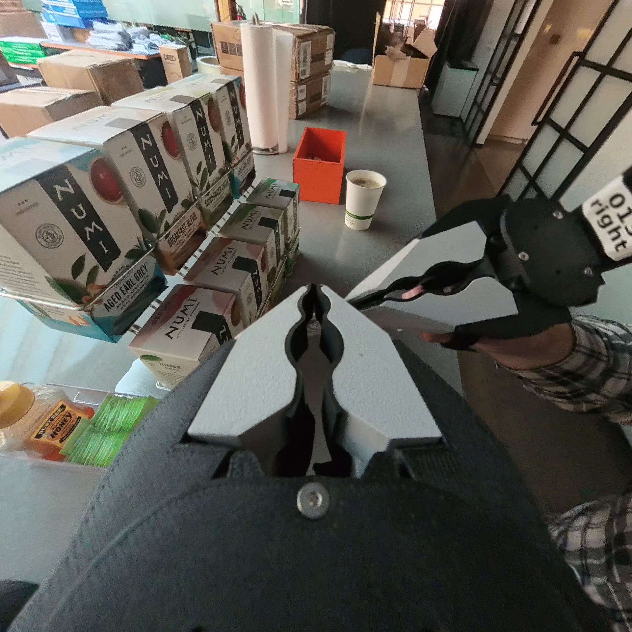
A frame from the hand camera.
> How far off is point x=537, y=431 from whoever took this picture? (Unit: m)
1.44 m
> How far off is point x=46, y=49 from whoever took this picture? (Unit: m)
2.77 m
> How far off is point x=170, y=136 from whoever took this picture? (Unit: m)
0.26 m
